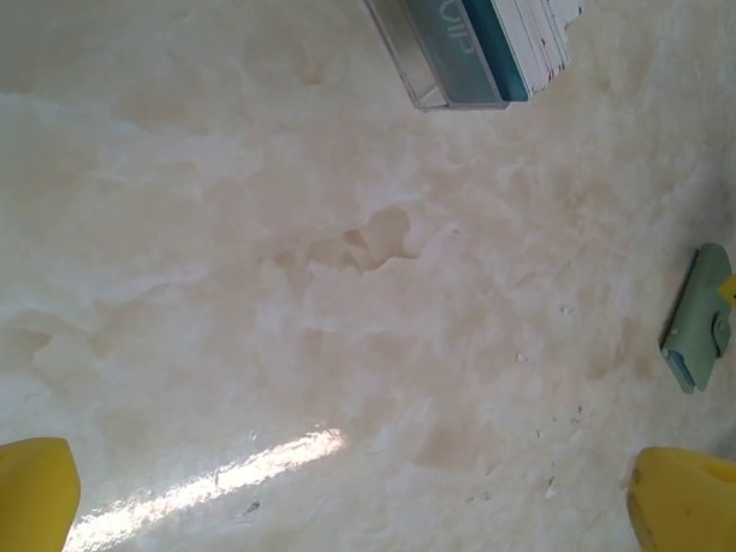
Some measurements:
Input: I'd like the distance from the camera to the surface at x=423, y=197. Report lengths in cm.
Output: 27.7 centimetres
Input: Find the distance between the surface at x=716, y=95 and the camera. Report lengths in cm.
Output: 48.7 centimetres
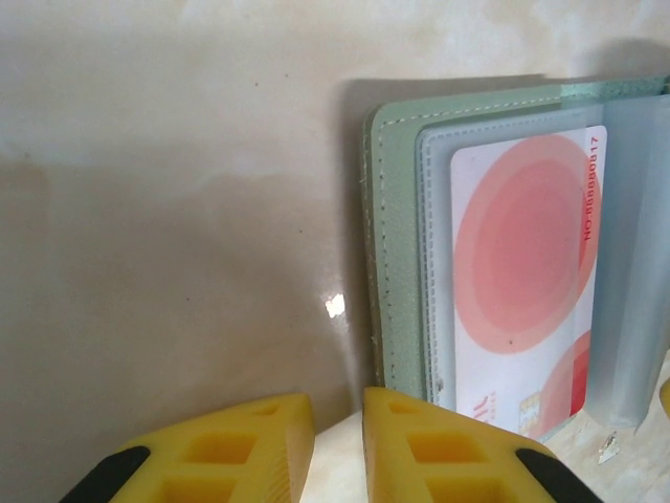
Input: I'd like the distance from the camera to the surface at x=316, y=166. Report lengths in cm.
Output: 7.7 centimetres
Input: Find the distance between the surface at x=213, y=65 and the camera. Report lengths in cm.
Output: 6.5 centimetres
